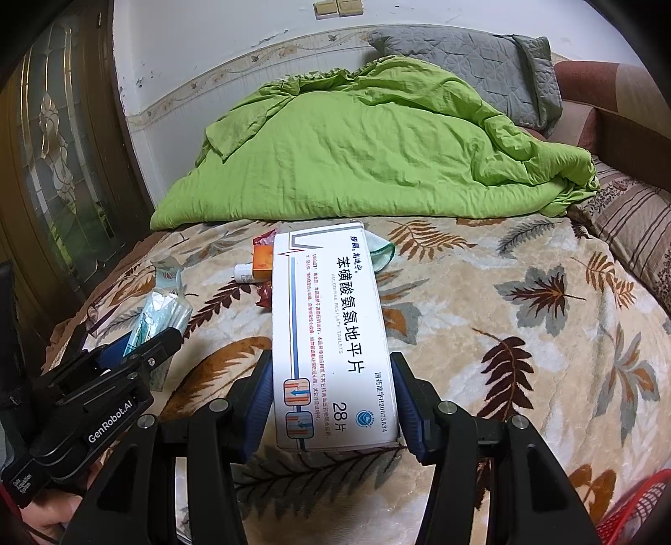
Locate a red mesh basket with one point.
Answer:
(633,511)

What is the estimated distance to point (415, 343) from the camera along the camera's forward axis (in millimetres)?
248

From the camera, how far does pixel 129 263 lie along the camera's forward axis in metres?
0.556

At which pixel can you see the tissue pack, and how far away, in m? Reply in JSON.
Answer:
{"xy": [161, 312], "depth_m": 0.164}

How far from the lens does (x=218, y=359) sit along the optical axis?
270 mm

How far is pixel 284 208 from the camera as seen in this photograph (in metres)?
0.551

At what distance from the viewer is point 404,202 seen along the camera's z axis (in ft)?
1.585

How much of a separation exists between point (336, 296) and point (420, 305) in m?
0.201

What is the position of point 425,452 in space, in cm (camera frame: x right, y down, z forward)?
(2.8, 4.9, 6.2)

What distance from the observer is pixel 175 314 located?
0.170 metres

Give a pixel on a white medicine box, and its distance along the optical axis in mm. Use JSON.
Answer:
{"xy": [329, 335], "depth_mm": 108}

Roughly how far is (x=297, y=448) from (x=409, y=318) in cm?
21.8

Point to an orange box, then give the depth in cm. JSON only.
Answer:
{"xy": [262, 258], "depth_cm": 34.9}

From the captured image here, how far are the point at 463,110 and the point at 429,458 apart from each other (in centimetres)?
75.9

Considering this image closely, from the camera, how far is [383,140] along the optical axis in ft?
1.769

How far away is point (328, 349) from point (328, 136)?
1.984 feet

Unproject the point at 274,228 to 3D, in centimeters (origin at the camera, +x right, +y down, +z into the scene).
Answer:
(-12.5, -13.6, 54.9)

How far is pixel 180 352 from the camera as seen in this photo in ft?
0.924

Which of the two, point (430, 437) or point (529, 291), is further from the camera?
point (529, 291)

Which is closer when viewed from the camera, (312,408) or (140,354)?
(312,408)

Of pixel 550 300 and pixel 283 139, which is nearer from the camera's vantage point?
pixel 550 300
